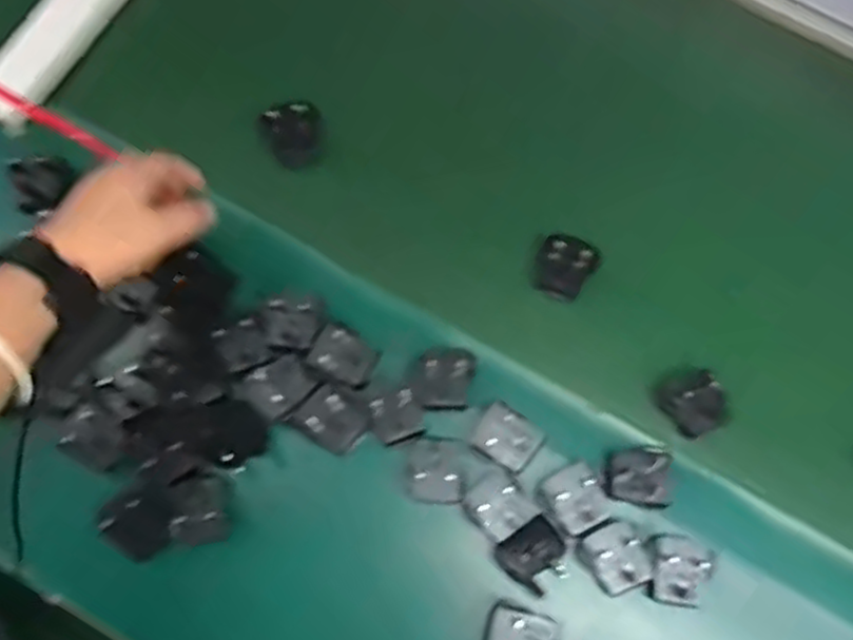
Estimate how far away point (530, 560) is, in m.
0.567
